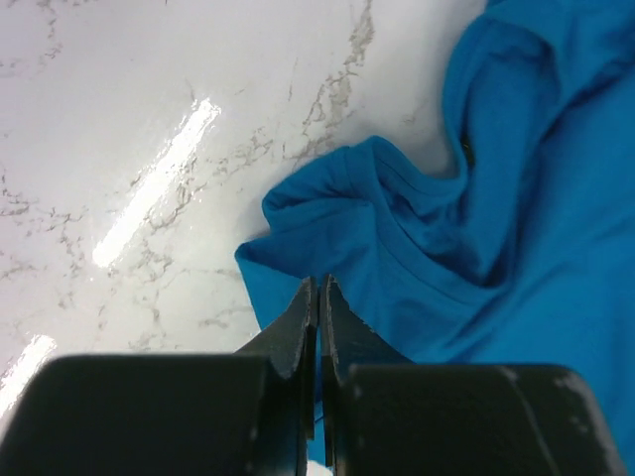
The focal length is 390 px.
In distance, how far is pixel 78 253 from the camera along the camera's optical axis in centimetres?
21.2

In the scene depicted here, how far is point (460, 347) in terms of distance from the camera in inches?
9.78

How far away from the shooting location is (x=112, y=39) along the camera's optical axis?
0.608 ft

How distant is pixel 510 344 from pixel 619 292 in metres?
0.085

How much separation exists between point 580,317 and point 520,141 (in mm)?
142

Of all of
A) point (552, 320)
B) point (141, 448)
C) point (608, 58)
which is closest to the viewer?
point (141, 448)

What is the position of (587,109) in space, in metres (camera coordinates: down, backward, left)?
(-0.070, -0.206, -0.142)

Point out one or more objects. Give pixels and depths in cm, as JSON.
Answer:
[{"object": "blue fabric", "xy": [496, 247], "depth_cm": 22.2}]

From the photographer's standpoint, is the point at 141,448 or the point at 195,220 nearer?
the point at 141,448

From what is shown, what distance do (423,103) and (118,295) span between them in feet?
0.668

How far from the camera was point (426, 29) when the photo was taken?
0.203 metres

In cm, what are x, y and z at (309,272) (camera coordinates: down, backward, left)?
(1.9, -22.4, 0.8)

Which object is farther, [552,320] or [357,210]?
[552,320]

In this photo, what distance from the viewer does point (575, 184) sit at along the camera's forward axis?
0.217 metres

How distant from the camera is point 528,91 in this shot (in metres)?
0.208

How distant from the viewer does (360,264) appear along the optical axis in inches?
8.92

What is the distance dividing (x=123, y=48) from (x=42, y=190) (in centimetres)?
8.5

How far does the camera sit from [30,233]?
206 mm
